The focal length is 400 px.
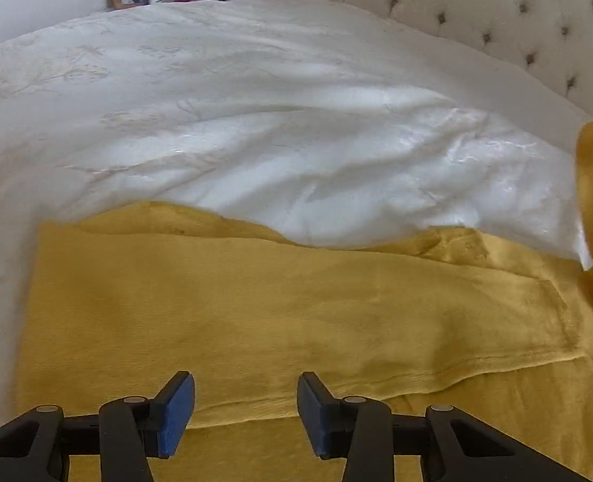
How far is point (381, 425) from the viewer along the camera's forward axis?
0.085 metres

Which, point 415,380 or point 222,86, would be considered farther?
point 222,86

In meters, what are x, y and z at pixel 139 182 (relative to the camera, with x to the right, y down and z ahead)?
(-0.120, -0.048, 0.290)

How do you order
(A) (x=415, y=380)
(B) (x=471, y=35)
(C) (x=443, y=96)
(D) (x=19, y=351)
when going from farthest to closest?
(B) (x=471, y=35) → (C) (x=443, y=96) → (A) (x=415, y=380) → (D) (x=19, y=351)

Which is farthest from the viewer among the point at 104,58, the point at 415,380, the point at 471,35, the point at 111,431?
the point at 471,35

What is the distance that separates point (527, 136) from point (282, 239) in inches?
20.53

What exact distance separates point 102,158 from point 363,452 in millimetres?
310

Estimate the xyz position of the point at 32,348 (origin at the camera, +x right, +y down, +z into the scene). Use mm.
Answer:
(-135, 53, 166)

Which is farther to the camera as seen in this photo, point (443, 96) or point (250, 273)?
point (443, 96)

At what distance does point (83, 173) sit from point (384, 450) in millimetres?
298

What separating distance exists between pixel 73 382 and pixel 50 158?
21.7 centimetres

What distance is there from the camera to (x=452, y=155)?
457 millimetres

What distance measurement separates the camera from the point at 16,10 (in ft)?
3.093

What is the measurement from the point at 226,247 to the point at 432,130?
361mm

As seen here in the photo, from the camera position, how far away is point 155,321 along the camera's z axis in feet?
0.663

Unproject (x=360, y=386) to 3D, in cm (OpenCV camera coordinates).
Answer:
(3.7, 7.8, 20.4)

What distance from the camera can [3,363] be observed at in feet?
0.522

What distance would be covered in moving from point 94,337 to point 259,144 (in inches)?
9.38

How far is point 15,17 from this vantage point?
0.955 m

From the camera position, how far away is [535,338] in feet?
0.867

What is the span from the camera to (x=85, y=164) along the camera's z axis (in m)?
0.290

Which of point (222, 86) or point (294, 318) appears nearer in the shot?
point (294, 318)

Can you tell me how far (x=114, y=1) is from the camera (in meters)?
1.258
